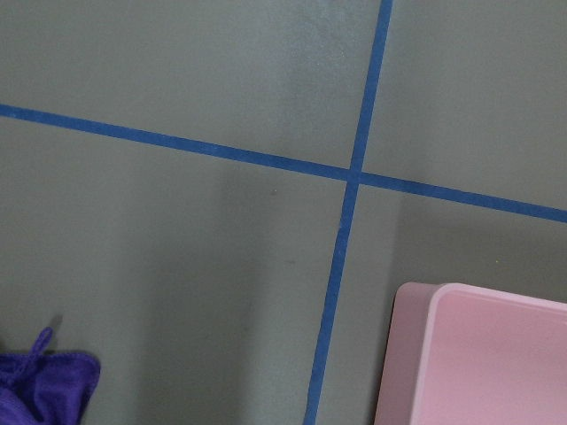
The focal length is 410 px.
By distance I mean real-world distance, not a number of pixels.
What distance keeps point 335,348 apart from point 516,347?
0.475ft

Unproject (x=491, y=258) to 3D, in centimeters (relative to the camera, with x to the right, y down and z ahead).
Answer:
(16.9, 3.8, 33.5)

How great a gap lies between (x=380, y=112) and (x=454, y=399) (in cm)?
24.0

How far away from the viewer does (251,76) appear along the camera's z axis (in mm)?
346

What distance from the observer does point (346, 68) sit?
0.346 metres

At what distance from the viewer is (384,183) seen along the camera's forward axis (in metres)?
0.339

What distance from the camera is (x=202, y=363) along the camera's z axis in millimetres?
331

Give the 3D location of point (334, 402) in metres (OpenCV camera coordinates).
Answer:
(0.040, 0.153, 0.328)

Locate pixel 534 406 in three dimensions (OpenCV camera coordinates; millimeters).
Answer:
(199, 156, 325)

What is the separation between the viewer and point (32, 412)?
11.71 inches

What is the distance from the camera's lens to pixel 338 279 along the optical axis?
33.4cm

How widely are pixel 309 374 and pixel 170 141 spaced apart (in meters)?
0.223

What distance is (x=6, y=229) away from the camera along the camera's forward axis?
0.339 meters

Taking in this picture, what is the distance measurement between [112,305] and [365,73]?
284 millimetres

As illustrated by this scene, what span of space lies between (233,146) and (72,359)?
0.708 feet

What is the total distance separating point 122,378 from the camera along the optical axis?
331mm

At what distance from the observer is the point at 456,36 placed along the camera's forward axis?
0.347m

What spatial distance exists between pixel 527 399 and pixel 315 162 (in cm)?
25.5
